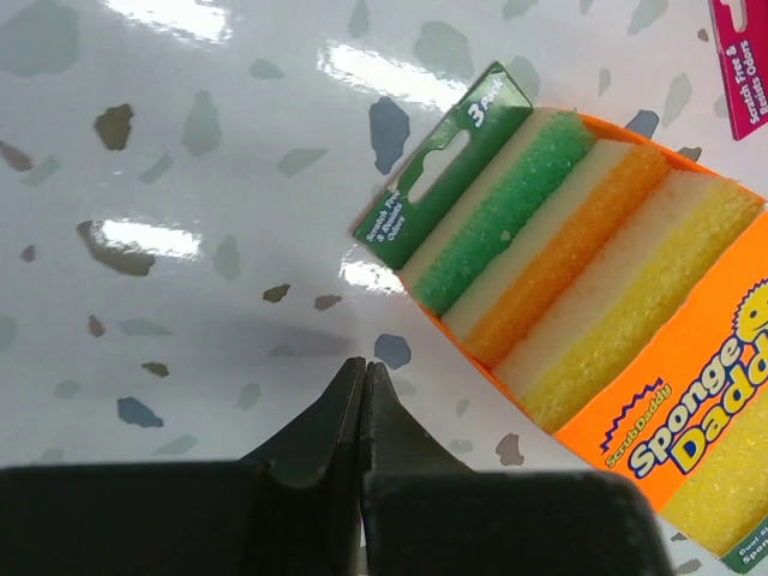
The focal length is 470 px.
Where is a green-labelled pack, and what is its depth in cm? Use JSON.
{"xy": [495, 107], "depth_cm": 14.4}
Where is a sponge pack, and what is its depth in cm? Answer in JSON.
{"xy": [580, 267], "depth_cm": 11.9}
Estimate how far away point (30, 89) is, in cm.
11.5
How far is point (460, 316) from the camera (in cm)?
13.2
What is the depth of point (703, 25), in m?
0.152
